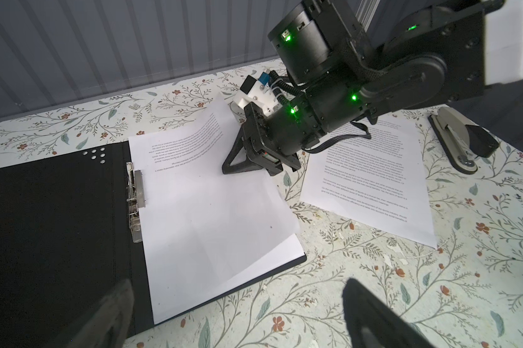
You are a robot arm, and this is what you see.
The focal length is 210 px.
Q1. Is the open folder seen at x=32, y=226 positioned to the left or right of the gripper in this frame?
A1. Left

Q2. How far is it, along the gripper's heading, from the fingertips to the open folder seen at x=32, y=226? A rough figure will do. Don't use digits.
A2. One hundred eighty-five millimetres

